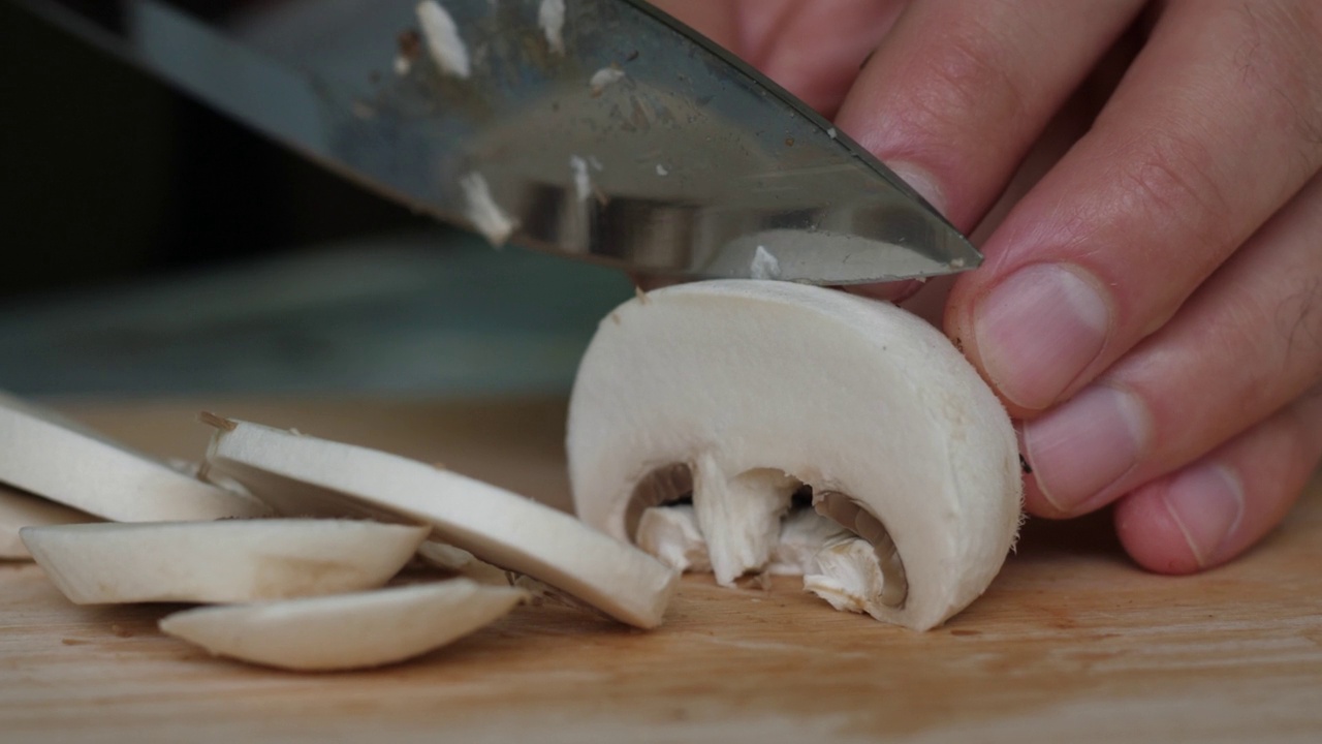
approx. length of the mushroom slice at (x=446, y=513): 3.8 centimeters.
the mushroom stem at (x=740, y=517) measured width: 0.8 centimeters.
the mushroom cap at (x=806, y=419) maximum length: 4.0 centimeters.
